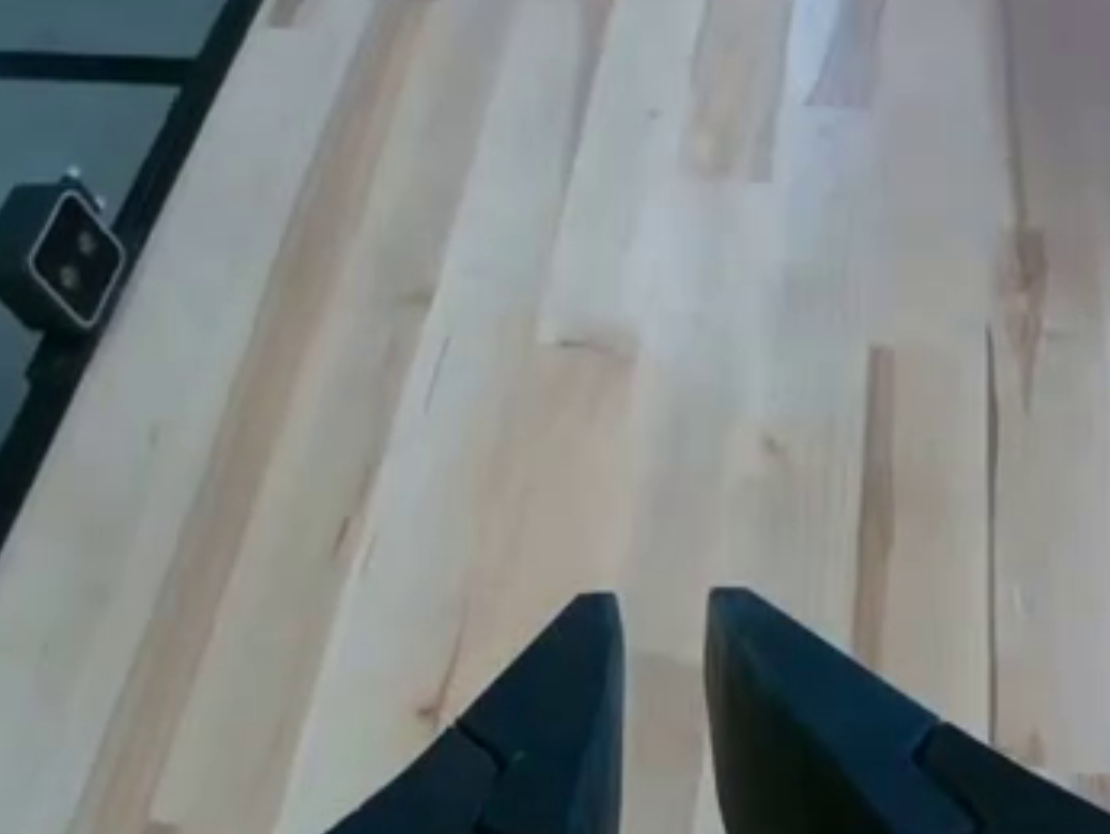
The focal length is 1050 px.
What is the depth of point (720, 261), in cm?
43.1
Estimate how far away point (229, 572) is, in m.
0.384
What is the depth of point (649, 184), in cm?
45.6
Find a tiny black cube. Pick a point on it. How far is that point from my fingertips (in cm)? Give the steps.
Where the fingertips would meet: at (682, 650), depth ≈ 10.9 cm
Tiny black cube: at (49, 258), depth ≈ 40.9 cm
Forward = object depth − fingertip depth = 40.9 − 10.9 = 30.0 cm
Right of the fingertips ≈ -21.9 cm
Down from the fingertips ≈ -10.2 cm
Straight-line distance = √(forward² + right² + down²) = √(30.0² + (-21.9)² + (-10.2)²) = 38.5 cm
